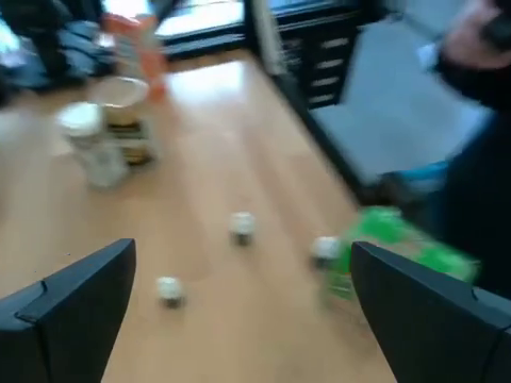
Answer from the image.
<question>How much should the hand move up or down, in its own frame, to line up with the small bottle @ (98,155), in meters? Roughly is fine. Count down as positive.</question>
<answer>0.04</answer>
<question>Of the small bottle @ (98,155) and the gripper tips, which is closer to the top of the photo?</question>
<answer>The small bottle @ (98,155)</answer>
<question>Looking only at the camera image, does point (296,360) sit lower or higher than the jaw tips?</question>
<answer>Lower</answer>
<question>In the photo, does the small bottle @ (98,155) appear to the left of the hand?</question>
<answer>Yes</answer>
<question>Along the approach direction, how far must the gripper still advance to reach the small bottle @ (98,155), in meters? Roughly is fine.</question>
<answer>0.30</answer>
